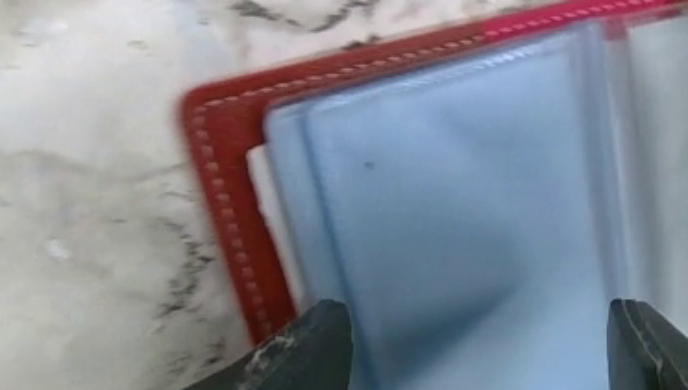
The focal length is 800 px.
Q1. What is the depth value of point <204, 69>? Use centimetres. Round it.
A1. 15

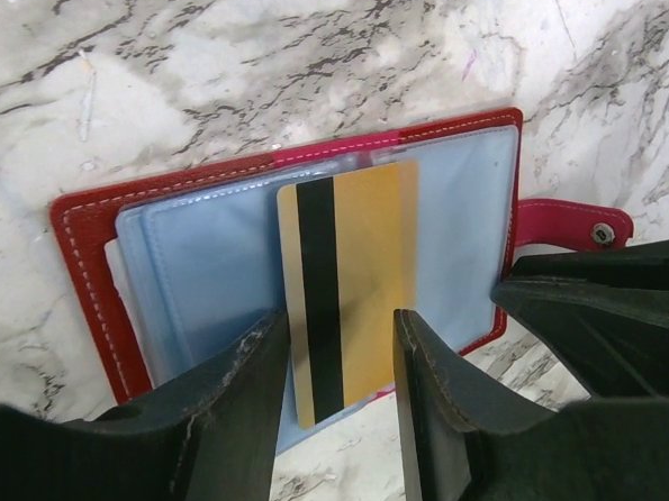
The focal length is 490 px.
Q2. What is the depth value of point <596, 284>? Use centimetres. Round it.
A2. 17

